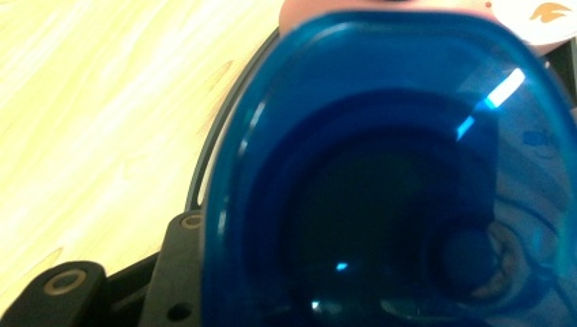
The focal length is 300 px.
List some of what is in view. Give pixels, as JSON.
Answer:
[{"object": "blue translucent container", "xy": [380, 177]}]

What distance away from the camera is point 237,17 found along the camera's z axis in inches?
8.56

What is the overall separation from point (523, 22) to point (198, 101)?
19.0 centimetres

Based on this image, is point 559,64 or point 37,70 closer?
point 559,64

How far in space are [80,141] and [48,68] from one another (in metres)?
0.063

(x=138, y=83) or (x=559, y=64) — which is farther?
(x=138, y=83)

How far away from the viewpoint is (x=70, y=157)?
0.691ft

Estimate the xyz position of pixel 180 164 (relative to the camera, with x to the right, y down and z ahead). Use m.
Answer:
(-0.075, 0.001, 0.207)

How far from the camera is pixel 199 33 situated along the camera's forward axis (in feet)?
0.713

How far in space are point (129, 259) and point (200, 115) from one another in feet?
0.364

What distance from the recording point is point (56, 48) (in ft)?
0.724

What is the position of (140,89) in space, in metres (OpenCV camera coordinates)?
(-0.107, -0.054, 0.214)

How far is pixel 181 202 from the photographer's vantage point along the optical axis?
0.204 metres

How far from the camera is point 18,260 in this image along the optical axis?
0.204 metres

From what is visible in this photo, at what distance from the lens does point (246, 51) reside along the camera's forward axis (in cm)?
21.4

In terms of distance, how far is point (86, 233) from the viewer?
0.670 ft

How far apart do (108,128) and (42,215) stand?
0.076 metres
